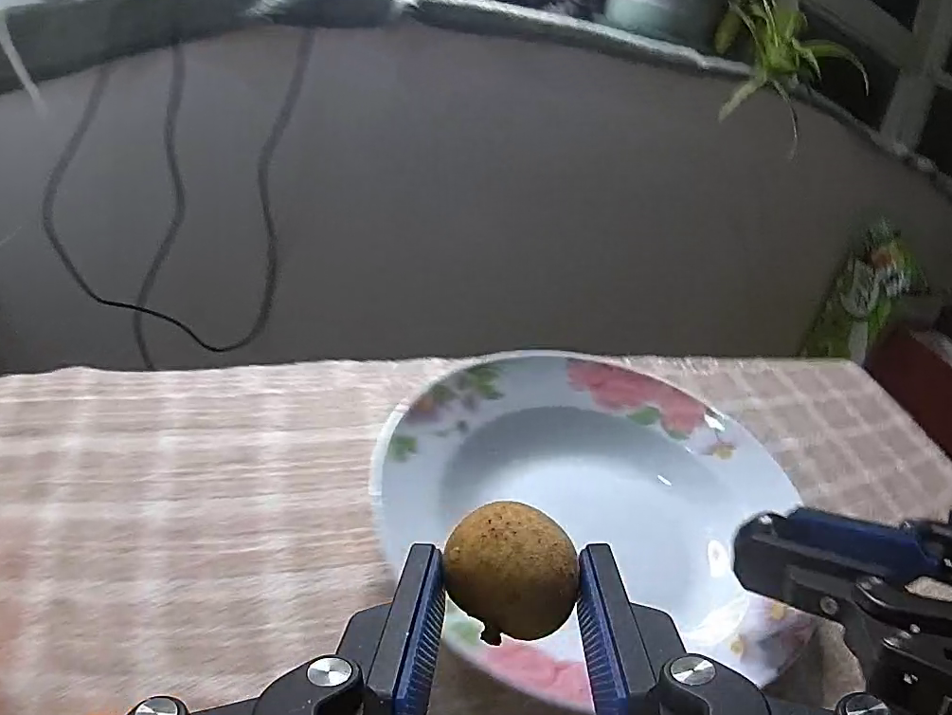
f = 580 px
width of the small brown fruit at [509, 561] in scene	25 mm
